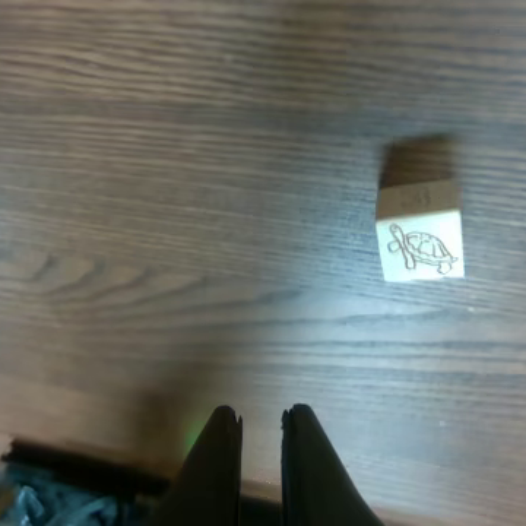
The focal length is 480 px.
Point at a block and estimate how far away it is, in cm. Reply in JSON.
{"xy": [420, 238], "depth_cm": 17.6}
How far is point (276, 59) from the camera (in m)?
0.185
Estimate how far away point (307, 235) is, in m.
0.225
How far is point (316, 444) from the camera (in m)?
0.076
